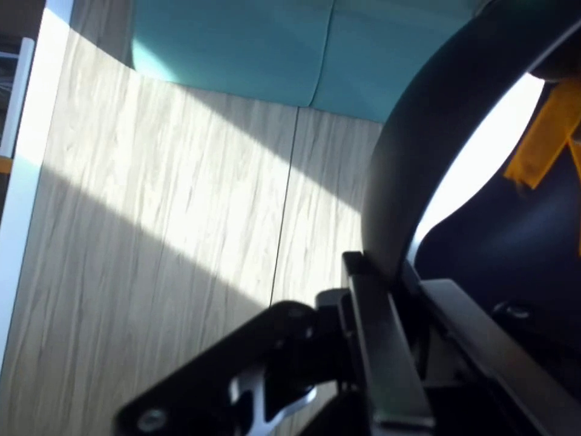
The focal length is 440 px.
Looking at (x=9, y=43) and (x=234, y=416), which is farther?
(x=9, y=43)

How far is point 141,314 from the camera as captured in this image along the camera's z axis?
176.1cm

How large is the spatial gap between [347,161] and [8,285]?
4.775 feet

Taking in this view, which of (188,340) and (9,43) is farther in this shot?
(9,43)

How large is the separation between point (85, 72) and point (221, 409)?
2099 millimetres

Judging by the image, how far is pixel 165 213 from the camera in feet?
6.04

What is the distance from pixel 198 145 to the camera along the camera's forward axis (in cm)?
190.8

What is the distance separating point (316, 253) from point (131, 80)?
1081mm

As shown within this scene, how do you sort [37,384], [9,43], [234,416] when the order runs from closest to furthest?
[234,416], [37,384], [9,43]

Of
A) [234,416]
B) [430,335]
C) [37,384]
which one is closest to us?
[234,416]

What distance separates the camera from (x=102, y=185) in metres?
1.82

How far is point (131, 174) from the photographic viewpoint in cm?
184.6

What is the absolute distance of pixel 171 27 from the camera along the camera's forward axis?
176.4 cm

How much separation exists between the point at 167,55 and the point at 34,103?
1.924 feet

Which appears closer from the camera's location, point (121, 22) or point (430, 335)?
point (430, 335)

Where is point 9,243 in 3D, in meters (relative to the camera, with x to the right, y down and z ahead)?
(-1.085, 0.100, 1.733)

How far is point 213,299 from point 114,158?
712 millimetres

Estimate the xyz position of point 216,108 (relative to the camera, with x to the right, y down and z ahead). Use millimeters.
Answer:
(-323, -479, 1945)

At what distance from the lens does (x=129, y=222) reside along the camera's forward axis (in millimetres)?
1812

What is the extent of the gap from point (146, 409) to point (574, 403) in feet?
0.25

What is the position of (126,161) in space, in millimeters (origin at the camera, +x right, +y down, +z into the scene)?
(-678, -235, 1852)

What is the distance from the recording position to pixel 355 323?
0.357ft

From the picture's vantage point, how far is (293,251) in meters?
1.90
